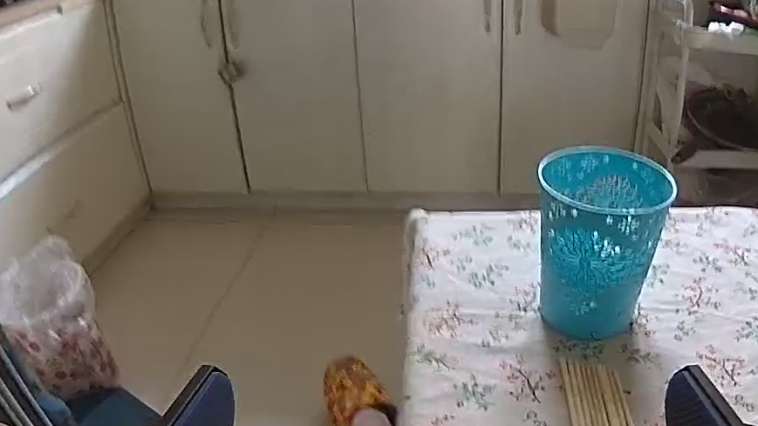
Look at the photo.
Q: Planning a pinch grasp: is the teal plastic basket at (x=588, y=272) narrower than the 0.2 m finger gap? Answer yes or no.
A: Yes
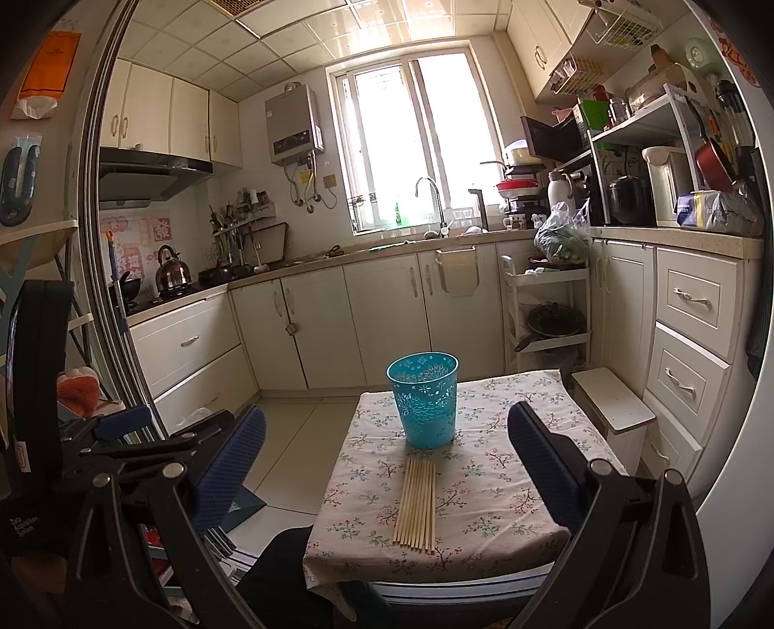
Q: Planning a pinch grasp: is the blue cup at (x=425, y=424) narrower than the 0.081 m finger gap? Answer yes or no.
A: No
